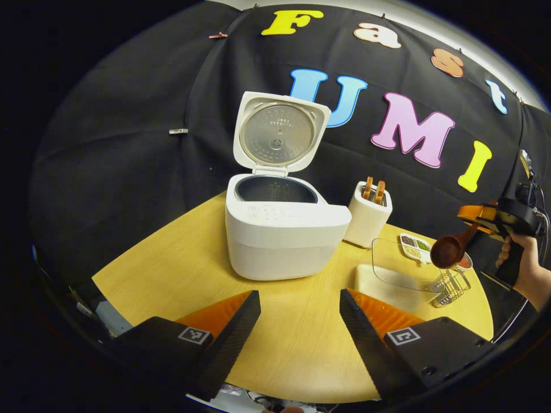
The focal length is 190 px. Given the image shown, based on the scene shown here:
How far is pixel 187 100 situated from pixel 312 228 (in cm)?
95.7

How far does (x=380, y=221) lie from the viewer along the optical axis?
0.454 metres

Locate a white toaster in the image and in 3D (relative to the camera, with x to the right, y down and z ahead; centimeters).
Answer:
(366, 215), at (25.1, 2.7, 46.3)

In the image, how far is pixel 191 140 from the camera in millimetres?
837

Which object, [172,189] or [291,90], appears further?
[172,189]

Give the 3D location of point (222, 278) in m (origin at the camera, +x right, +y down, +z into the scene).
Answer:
(-0.118, 0.173, 0.356)

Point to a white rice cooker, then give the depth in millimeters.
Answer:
[285,235], 270 millimeters

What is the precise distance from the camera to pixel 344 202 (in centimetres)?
78.1

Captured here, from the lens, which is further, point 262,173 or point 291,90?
point 291,90

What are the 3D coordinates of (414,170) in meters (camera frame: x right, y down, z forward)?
(0.582, -0.182, 0.601)

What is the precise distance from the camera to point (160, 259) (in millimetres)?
360

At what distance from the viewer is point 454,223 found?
0.588 metres

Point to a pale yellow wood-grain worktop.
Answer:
(297, 338)

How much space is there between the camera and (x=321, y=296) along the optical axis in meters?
0.342

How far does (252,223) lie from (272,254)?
0.256 feet

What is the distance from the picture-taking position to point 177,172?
0.882 m

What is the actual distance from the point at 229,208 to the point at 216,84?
0.857 metres

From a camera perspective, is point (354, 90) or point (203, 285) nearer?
point (203, 285)

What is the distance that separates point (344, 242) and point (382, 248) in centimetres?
14.1

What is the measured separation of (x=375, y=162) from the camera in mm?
661
